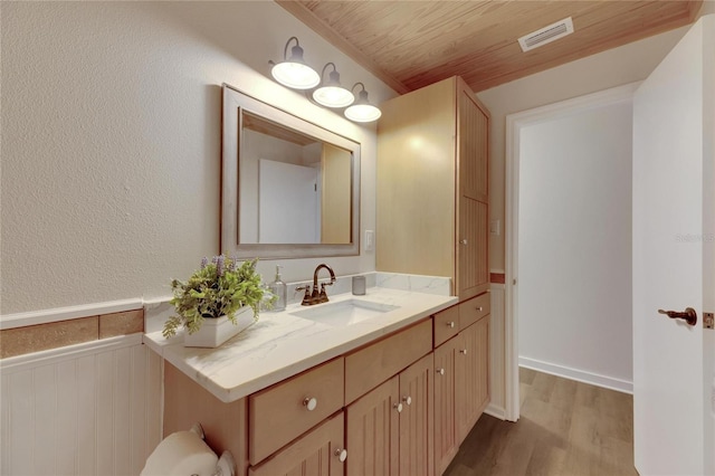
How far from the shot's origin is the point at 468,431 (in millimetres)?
1736

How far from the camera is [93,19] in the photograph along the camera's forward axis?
2.83 feet

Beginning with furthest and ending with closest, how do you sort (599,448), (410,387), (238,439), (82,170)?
(599,448)
(410,387)
(82,170)
(238,439)

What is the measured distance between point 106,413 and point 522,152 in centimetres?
344

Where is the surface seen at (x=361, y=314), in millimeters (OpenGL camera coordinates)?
(20, -397, -1473)

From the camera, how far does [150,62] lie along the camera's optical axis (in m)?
0.97

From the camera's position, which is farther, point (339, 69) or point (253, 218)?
point (339, 69)

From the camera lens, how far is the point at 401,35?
5.25 feet

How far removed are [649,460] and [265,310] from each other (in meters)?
1.99

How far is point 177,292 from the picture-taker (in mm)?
867

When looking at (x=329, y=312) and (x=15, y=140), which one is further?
(x=329, y=312)

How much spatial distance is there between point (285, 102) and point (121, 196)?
0.81m

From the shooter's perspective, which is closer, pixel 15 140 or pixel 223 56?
pixel 15 140

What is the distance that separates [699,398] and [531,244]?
187 cm

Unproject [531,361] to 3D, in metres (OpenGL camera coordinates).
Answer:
(1.67, -1.19, -2.73)

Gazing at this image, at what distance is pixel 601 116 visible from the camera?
8.01 ft

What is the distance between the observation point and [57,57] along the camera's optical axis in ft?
2.63

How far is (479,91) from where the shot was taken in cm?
215

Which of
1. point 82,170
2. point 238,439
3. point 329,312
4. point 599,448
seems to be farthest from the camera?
point 599,448

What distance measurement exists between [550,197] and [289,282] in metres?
2.57

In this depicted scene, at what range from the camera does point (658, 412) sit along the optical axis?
51.9 inches

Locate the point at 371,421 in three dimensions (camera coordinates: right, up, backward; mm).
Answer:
(48, -627, -969)

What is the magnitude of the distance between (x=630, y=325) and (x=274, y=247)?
2857 millimetres
